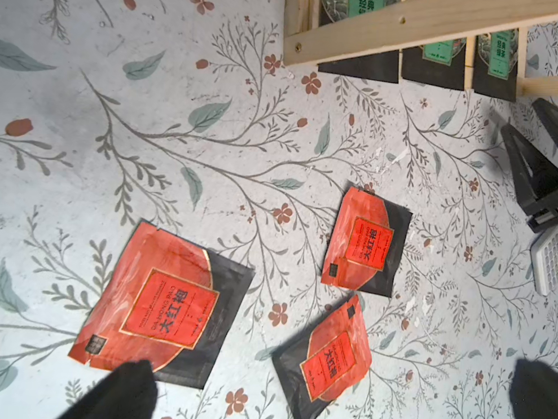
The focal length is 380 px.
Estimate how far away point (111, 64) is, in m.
0.213
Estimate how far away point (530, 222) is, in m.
0.402
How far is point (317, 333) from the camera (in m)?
0.313
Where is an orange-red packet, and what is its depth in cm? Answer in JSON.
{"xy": [161, 317], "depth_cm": 23.8}
